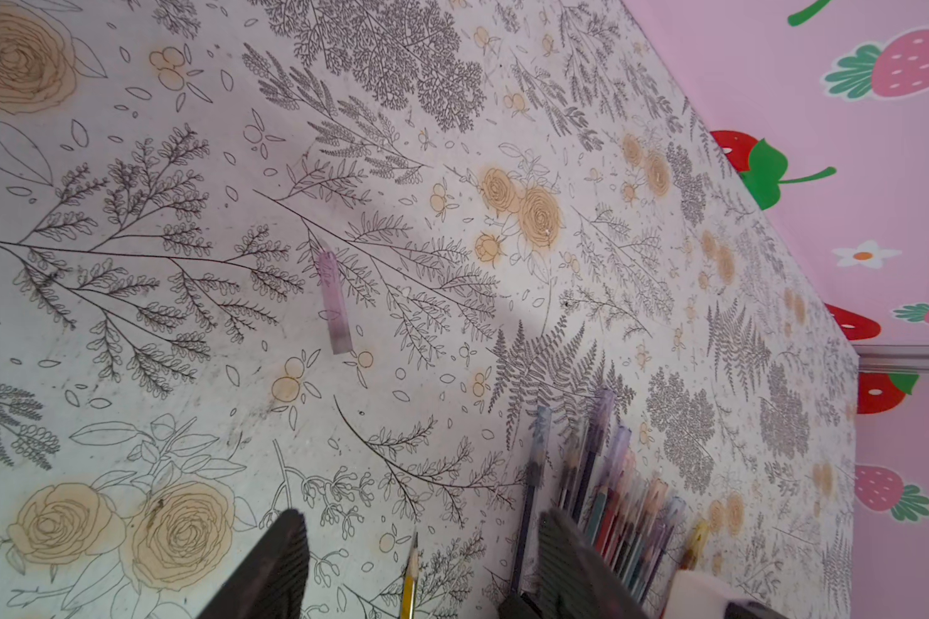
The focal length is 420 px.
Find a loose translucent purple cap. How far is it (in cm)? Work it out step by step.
Position in the image: (334, 303)
Endpoints: (323, 247), (343, 353)
Span in the image = sqrt((343 - 323)^2 + (353 - 247)^2) = 108 px
Physical span ≈ 5.0 cm
Distance from the camera = focal length * physical span / span in the image = 420 * 5.0 / 108 = 19.4 cm
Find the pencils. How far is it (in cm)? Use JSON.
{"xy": [623, 507], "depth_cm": 31.4}
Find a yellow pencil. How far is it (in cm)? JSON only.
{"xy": [406, 602], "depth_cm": 21.7}
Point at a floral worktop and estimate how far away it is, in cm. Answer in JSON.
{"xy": [101, 286], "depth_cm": 16.4}
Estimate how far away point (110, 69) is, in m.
0.17
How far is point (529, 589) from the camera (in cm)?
26.3
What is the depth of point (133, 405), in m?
0.17
